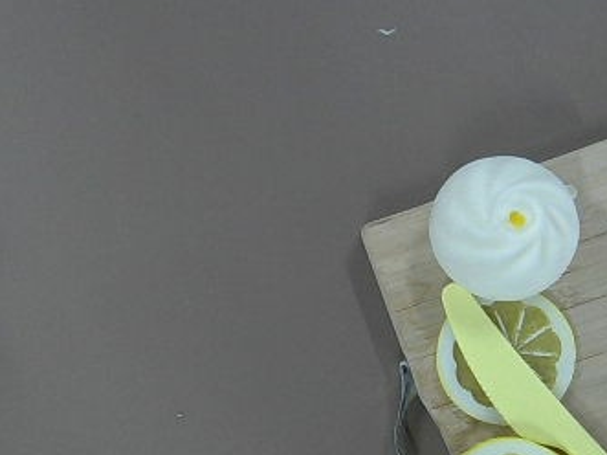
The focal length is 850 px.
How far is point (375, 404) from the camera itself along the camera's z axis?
384 mm

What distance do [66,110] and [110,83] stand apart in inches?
0.97

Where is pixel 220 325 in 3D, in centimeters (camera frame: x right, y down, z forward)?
(-3.8, 4.5, 38.9)

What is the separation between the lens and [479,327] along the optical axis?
363mm

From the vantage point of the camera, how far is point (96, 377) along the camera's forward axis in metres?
0.39

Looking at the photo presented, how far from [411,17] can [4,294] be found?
229 millimetres

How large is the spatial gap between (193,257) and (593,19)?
0.695ft

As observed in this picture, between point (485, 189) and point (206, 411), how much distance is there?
0.521ft

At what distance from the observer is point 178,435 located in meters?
0.39

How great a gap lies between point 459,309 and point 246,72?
5.74 inches

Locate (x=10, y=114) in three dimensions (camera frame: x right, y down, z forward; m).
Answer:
(-0.140, -0.054, 0.402)

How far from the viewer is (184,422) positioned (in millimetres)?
386

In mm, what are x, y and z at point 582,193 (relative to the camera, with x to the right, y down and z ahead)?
(120, -15, 376)

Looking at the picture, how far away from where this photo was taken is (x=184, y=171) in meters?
0.40

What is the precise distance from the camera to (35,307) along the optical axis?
0.39 meters

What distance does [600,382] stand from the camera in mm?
368

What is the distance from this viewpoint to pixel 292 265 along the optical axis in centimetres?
39.1

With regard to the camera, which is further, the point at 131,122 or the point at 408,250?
the point at 131,122

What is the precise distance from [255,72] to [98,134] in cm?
8.0

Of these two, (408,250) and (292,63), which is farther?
(292,63)
